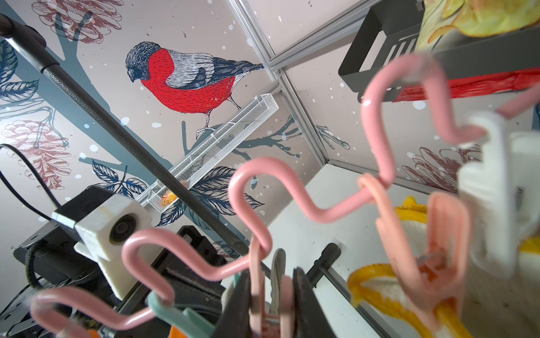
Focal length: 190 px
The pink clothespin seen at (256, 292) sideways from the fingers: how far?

Left 0.6 cm

